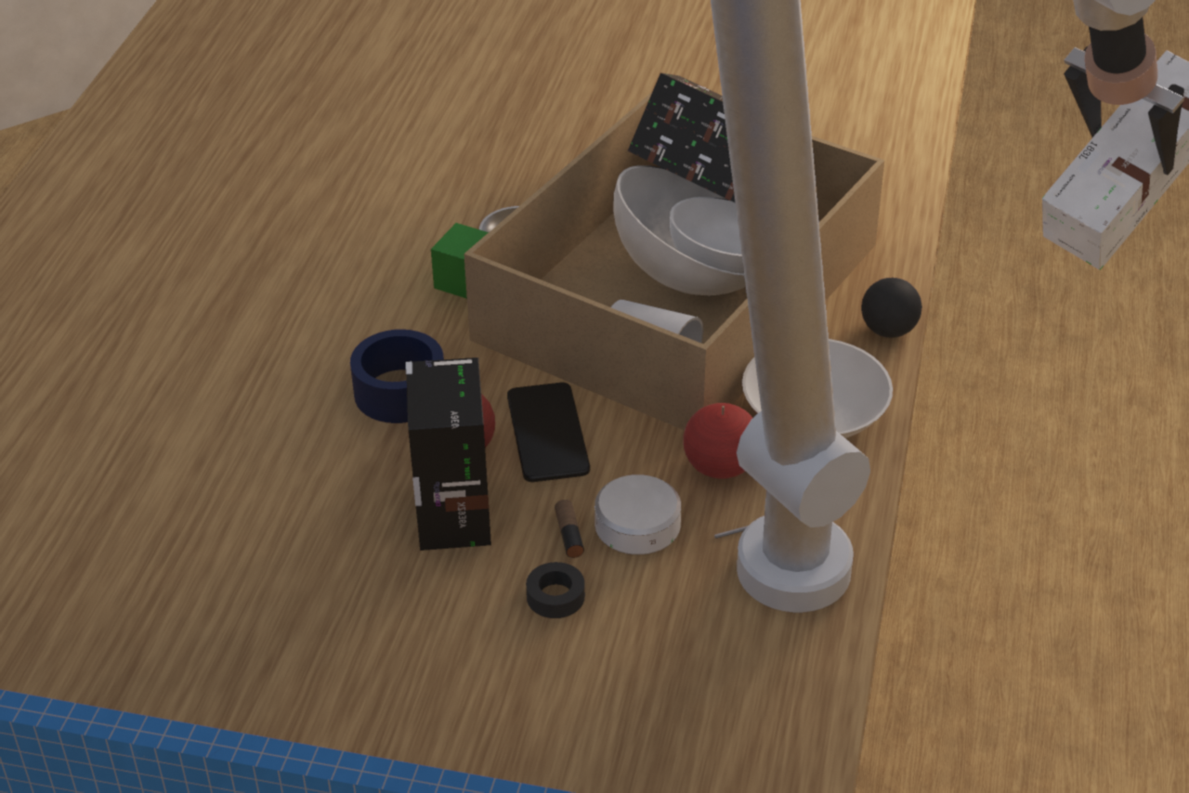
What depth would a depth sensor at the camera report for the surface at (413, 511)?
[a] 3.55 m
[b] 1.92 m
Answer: b
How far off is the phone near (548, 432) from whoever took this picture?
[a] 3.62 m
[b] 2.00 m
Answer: b
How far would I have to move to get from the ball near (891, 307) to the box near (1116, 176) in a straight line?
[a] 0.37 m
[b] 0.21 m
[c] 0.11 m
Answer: a
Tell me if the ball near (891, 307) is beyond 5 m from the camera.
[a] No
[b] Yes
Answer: a
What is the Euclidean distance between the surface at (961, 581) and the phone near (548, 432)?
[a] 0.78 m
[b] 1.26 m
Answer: b
